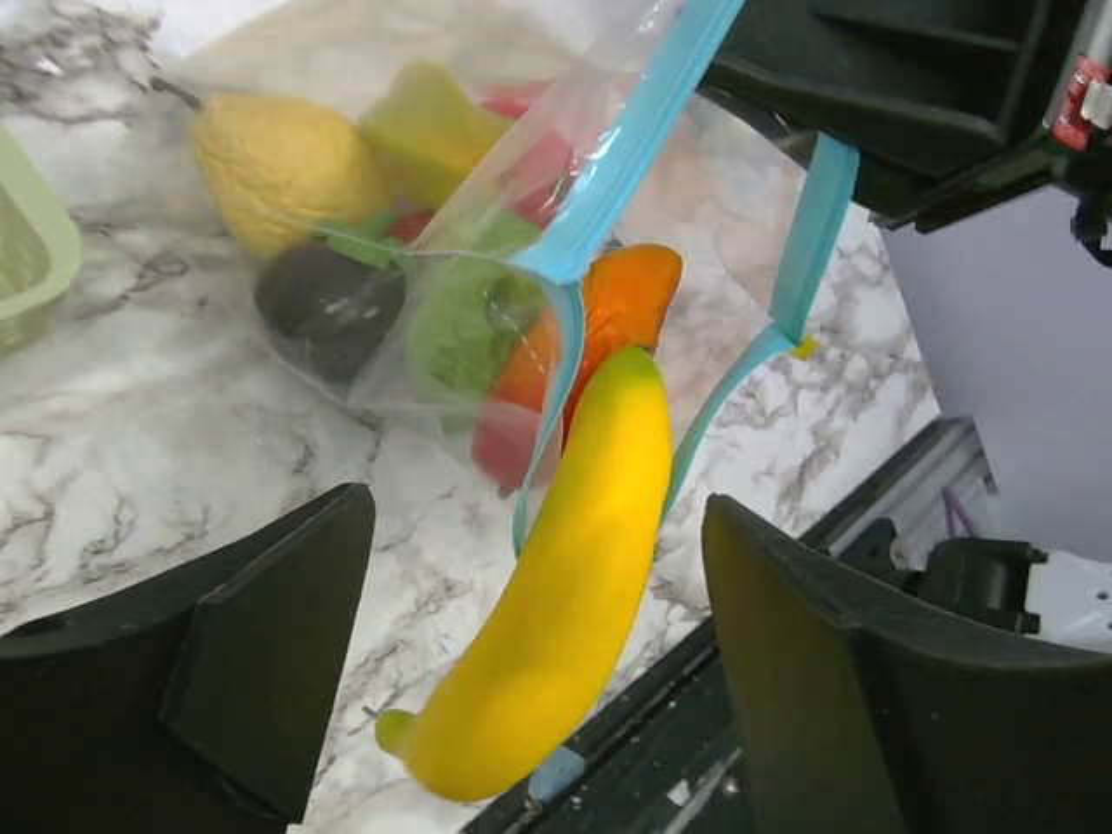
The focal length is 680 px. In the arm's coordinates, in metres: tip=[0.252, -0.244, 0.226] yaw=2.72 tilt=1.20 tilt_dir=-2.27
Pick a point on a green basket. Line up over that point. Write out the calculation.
Green basket: pixel (40, 238)
Spot straight below the gripper: (286, 552)
Error right in the picture ≈ -0.103 m
Error up in the picture ≈ 0.088 m
Picture right, in the arm's axes = (cos(yaw), sin(yaw)) = (cos(2.72), sin(2.72)) = (-0.912, 0.409)
Picture up, in the arm's axes = (-sin(yaw), cos(yaw)) = (-0.409, -0.912)
Move = error right * picture right + error up * picture up = -0.103 * (-0.912, 0.409) + 0.088 * (-0.409, -0.912) = (0.058, -0.122) m
New position = tip + move = (0.252, -0.244) + (0.058, -0.122) = (0.310, -0.366) m
Distance to move = sqrt(0.058^2 + (-0.122)^2) = 0.135 m
Lined up before the move (within 0.02 m)? 0.135 >= 0.02, so no
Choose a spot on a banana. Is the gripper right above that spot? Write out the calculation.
Banana: pixel (539, 664)
Spot straight below the gripper: (286, 552)
Error right in the picture ≈ 0.026 m
Error up in the picture ≈ -0.036 m
Picture right, in the arm's axes = (cos(yaw), sin(yaw)) = (cos(2.72), sin(2.72)) = (-0.912, 0.409)
Picture up, in the arm's axes = (-sin(yaw), cos(yaw)) = (-0.409, -0.912)
Move = error right * picture right + error up * picture up = 0.026 * (-0.912, 0.409) + (-0.036) * (-0.409, -0.912) = (-0.009, 0.043) m
New position = tip + move = (0.252, -0.244) + (-0.009, 0.043) = (0.243, -0.201) m
Distance to move = sqrt((-0.009)^2 + 0.043^2) = 0.044 m
Lined up (within 0.02 m)? 0.044 >= 0.02, so no
